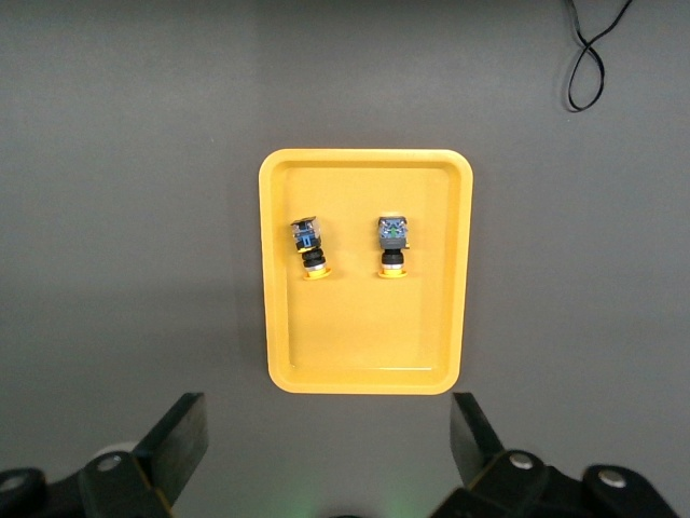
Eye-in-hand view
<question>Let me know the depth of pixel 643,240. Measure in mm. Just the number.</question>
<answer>547</answer>
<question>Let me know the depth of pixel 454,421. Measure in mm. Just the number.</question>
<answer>142</answer>
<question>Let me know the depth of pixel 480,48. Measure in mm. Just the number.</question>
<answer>498</answer>
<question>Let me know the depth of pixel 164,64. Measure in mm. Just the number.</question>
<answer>515</answer>
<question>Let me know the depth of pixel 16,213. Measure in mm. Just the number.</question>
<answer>568</answer>
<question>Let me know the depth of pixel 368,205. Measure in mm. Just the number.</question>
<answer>547</answer>
